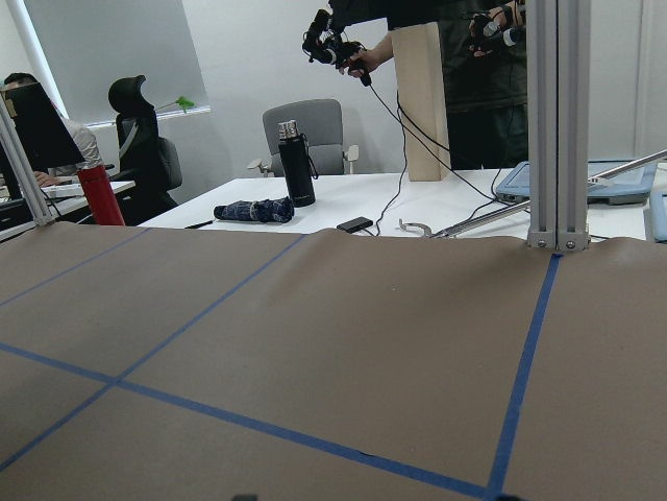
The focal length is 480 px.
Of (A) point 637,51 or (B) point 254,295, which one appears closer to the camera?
(B) point 254,295

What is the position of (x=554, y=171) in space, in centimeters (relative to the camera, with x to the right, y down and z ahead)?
(25.9, -9.0, 56.2)

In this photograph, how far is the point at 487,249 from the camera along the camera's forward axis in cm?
64.8

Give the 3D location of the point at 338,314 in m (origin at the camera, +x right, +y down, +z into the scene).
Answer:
(0.005, 0.078, 0.569)

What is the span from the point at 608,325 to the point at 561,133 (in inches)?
8.63

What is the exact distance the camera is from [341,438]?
1.282 ft

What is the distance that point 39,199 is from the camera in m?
1.181

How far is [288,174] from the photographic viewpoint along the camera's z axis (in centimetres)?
129.1

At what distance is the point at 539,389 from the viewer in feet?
1.310

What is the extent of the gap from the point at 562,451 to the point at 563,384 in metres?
0.073

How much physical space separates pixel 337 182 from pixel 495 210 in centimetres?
56.0

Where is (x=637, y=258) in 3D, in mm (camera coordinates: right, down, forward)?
(352, 11, 556)

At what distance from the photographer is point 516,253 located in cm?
62.5

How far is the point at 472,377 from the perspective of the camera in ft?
1.406

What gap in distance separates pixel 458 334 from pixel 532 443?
0.490ft

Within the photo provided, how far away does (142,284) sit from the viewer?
0.765m

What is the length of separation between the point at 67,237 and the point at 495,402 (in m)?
1.035

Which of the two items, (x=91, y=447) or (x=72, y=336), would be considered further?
(x=72, y=336)

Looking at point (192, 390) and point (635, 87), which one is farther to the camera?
point (635, 87)

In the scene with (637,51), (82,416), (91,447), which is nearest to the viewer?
(91,447)

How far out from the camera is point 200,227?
131.9 centimetres

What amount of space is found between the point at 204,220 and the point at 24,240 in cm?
43.5

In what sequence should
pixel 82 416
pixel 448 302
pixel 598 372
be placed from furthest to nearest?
pixel 448 302 → pixel 82 416 → pixel 598 372
